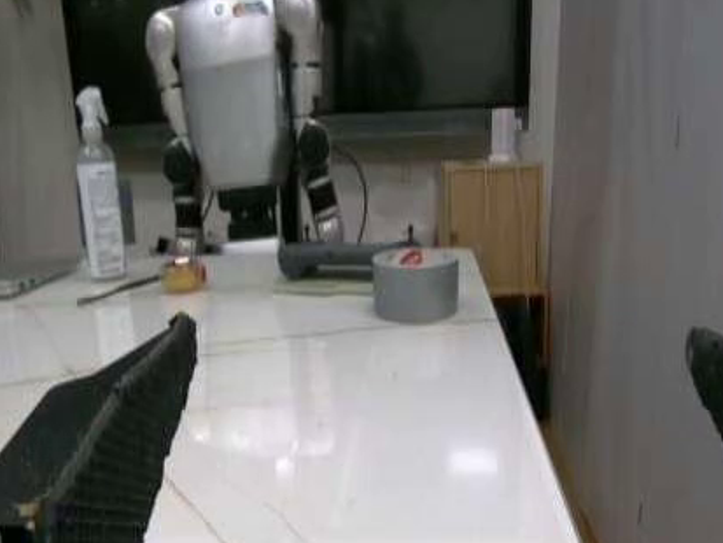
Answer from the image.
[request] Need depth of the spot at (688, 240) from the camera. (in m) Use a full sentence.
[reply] From where the picture was taken, the spot at (688, 240) is about 1.14 meters away.
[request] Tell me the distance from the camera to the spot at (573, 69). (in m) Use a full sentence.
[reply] Along the camera's viewing axis, the spot at (573, 69) is 2.00 meters out.
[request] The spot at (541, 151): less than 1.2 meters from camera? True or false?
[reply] false
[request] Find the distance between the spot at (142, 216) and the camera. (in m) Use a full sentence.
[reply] The estimated depth of the spot at (142, 216) from the camera is 2.73 meters.
